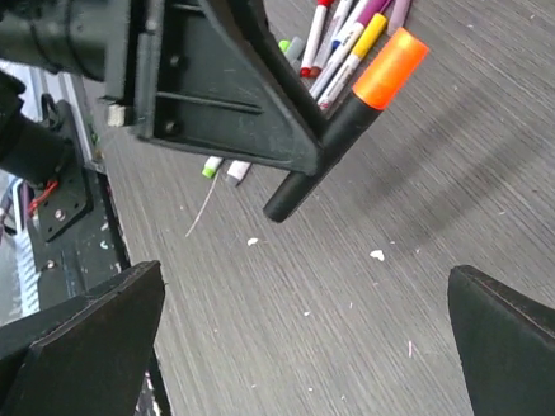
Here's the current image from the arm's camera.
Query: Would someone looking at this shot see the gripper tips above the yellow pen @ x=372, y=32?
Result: No.
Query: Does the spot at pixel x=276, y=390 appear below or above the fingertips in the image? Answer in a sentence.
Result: In the image, the spot at pixel x=276, y=390 is below the fingertips.
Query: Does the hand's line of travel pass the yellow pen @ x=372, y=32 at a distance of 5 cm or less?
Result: No
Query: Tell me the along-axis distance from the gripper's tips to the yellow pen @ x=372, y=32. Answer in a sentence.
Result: The remaining forward travel before the fingers are even with the yellow pen @ x=372, y=32 is 11.2 in.
